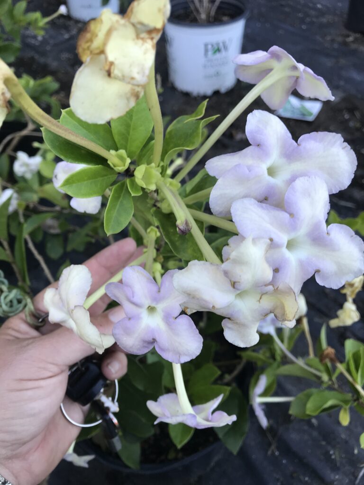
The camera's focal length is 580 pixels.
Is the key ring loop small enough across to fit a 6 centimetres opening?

yes

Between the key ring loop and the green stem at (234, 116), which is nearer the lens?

the green stem

